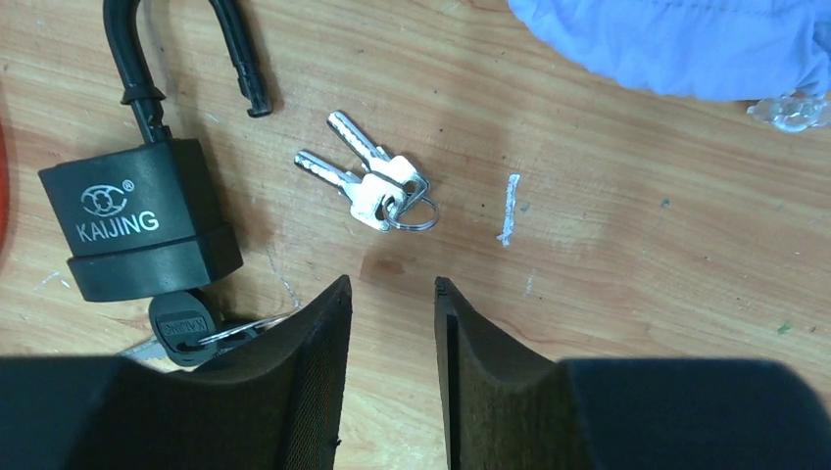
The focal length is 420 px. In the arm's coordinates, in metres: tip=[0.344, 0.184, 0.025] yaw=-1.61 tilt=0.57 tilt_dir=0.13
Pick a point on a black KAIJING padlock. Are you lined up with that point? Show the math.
Black KAIJING padlock: pixel (148, 232)
Going straight down, the gripper lands at: (398, 276)
Gap right in the picture ≈ -0.077 m
Gap up in the picture ≈ 0.022 m
Picture right, in the arm's axes = (cos(yaw), sin(yaw)) = (cos(-1.61), sin(-1.61)) = (-0.039, -0.999)
Picture up, in the arm's axes = (-sin(yaw), cos(yaw)) = (0.999, -0.039)
Move = gap right × picture right + gap up × picture up = -0.077 × (-0.039, -0.999) + 0.022 × (0.999, -0.039) = (0.025, 0.076) m
Target = tip + move = (0.344, 0.184) + (0.025, 0.076) = (0.369, 0.260) m
Distance to move = √(0.025² + 0.076²) = 0.080 m
Lined up (within 0.02 m)? 0.080 ≥ 0.02, so no
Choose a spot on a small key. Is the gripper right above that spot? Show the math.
Small key: pixel (373, 193)
Going straight down, the gripper lands at: (398, 276)
Gap right in the picture ≈ -0.007 m
Gap up in the picture ≈ 0.033 m
Picture right, in the arm's axes = (cos(yaw), sin(yaw)) = (cos(-1.61), sin(-1.61)) = (-0.039, -0.999)
Picture up, in the arm's axes = (-sin(yaw), cos(yaw)) = (0.999, -0.039)
Move = gap right × picture right + gap up × picture up = -0.007 × (-0.039, -0.999) + 0.033 × (0.999, -0.039) = (0.033, 0.006) m
Target = tip + move = (0.344, 0.184) + (0.033, 0.006) = (0.377, 0.190) m
Distance to move = √(0.033² + 0.006²) = 0.034 m
Lined up (within 0.02 m)? 0.034 ≥ 0.02, so no
